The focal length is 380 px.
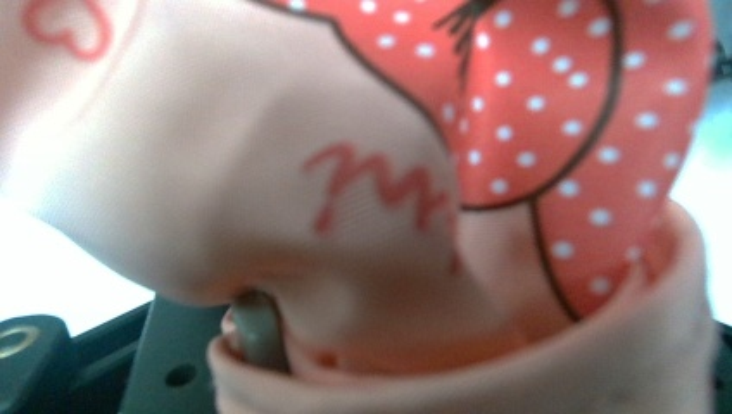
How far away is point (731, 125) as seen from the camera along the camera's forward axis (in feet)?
0.717

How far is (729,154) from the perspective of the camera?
0.697 ft
